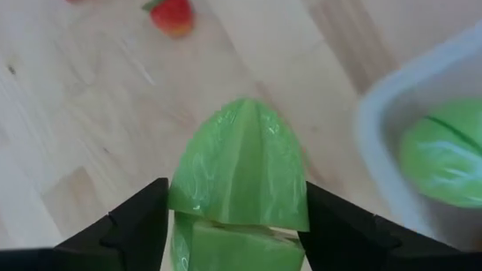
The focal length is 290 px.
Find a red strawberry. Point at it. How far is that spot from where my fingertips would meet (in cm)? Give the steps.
Where the fingertips would meet: at (235, 194), depth ≈ 11.0 cm
Red strawberry: at (170, 11), depth ≈ 17.4 cm
Forward = object depth - fingertip depth = 17.4 - 11.0 = 6.4 cm
Right of the fingertips ≈ -3.4 cm
Down from the fingertips ≈ -10.1 cm
Straight-line distance = sqrt(forward^2 + right^2 + down^2) = sqrt(6.4^2 + (-3.4)^2 + (-10.1)^2) = 12.4 cm
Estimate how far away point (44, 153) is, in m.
0.23
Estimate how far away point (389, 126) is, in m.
0.17
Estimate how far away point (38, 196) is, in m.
0.23
